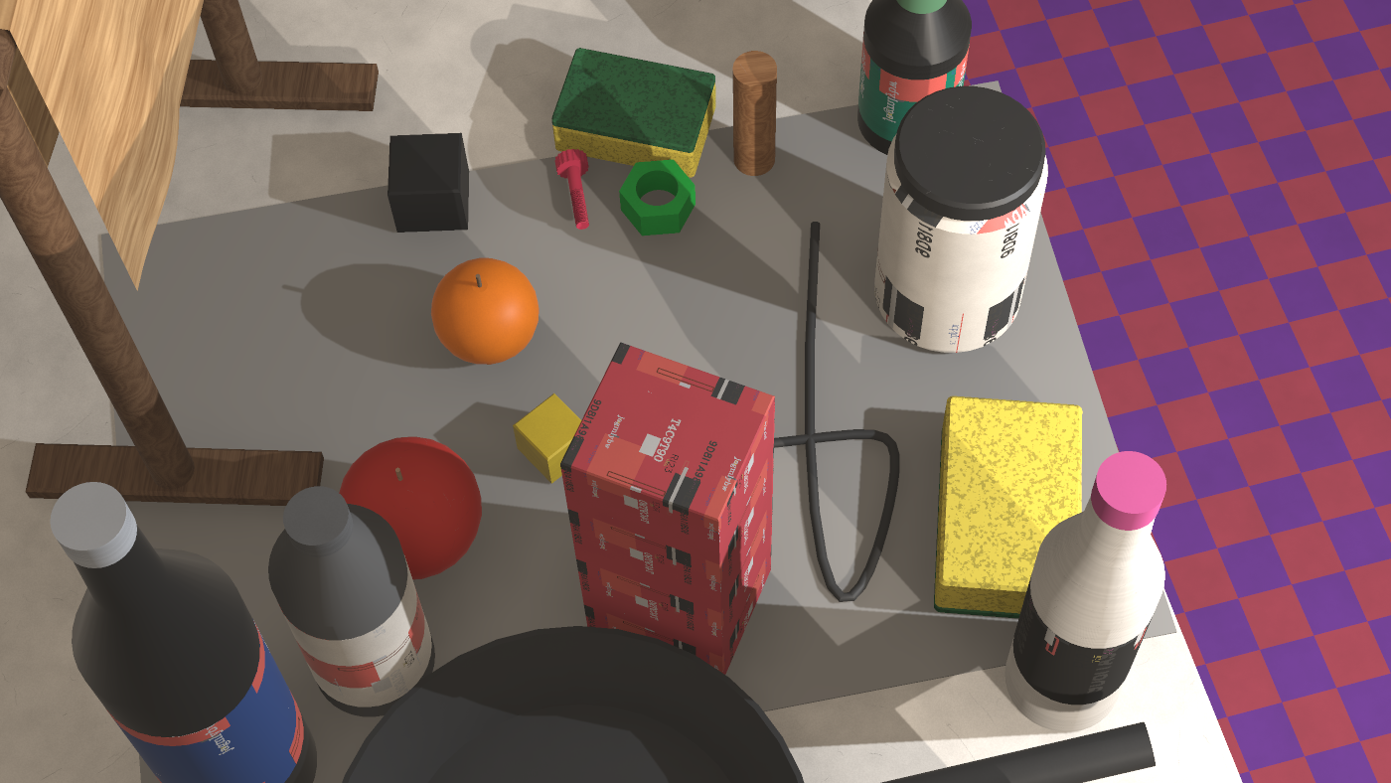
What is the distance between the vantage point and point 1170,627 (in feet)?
3.752

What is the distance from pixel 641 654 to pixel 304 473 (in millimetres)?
223

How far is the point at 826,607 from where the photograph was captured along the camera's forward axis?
115.3cm

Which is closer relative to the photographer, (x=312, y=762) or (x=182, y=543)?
(x=312, y=762)

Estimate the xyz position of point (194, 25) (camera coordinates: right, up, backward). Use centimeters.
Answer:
(-26.3, 19.2, -113.3)

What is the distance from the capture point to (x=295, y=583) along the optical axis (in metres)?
1.013

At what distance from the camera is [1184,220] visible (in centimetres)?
207.2

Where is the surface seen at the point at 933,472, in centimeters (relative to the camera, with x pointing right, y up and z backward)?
(13.1, -4.5, -119.0)

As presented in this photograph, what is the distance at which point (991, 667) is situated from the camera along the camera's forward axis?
1135 mm

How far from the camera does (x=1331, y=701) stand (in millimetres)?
1837

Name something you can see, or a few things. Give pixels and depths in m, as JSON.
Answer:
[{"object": "bottle", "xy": [350, 602], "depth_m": 1.015}]

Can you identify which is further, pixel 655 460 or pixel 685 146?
pixel 685 146

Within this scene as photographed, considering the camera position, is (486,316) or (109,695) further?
(486,316)

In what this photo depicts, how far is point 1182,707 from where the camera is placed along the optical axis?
3.685ft

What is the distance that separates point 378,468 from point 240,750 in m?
0.177

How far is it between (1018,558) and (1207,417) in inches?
35.44

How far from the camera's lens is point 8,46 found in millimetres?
888

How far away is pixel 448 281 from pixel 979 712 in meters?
0.372
